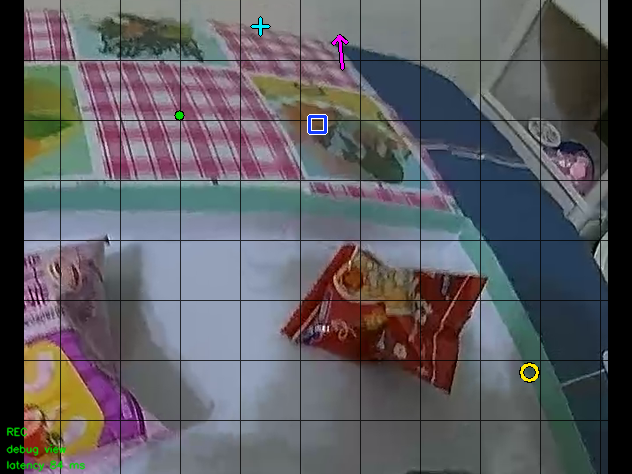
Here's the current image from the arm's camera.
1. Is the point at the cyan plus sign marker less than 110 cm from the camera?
Yep
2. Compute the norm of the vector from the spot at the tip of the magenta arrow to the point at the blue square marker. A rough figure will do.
20 cm
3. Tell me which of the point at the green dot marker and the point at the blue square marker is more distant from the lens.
The point at the blue square marker
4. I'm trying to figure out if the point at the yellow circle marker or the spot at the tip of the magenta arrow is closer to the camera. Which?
The point at the yellow circle marker
